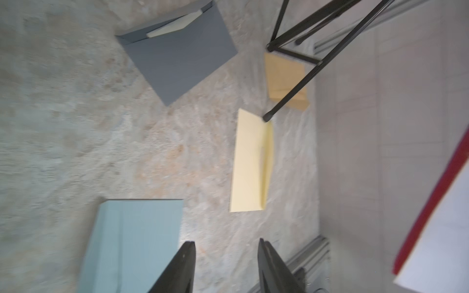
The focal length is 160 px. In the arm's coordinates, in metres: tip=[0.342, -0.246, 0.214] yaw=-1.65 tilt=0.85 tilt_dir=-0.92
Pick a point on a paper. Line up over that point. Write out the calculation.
Paper: pixel (253, 165)
Going straight down, the gripper lands at: (142, 195)
Gap right in the image ≈ 0.242 m
Gap up in the image ≈ 0.040 m
Image right, in the arm's axes = (cos(yaw), sin(yaw)) = (cos(-1.65), sin(-1.65)) = (-0.079, -0.997)
Image up, in the arm's axes = (-sin(yaw), cos(yaw)) = (0.997, -0.079)
Move = gap right × image right + gap up × image up = 0.242 × (-0.079, -0.997) + 0.040 × (0.997, -0.079) = (0.021, -0.244) m
Goal = tip + move = (0.342, -0.246) + (0.021, -0.244) = (0.363, -0.490) m
Length of the move = √(0.021² + (-0.244)²) = 0.245 m
Already lined up (within 0.02 m)? 0.245 ≥ 0.02, so no
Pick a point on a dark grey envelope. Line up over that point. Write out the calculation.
Dark grey envelope: pixel (176, 58)
Going straight down, the gripper lands at: (142, 195)
Gap right in the image ≈ 0.046 m
Gap up in the image ≈ 0.213 m
Image right, in the arm's axes = (cos(yaw), sin(yaw)) = (cos(-1.65), sin(-1.65)) = (-0.079, -0.997)
Image up, in the arm's axes = (-sin(yaw), cos(yaw)) = (0.997, -0.079)
Move = gap right × image right + gap up × image up = 0.046 × (-0.079, -0.997) + 0.213 × (0.997, -0.079) = (0.209, -0.063) m
Goal = tip + move = (0.342, -0.246) + (0.209, -0.063) = (0.551, -0.309) m
Length of the move = √(0.209² + (-0.063)²) = 0.218 m
Already lined up (within 0.02 m)? 0.218 ≥ 0.02, so no
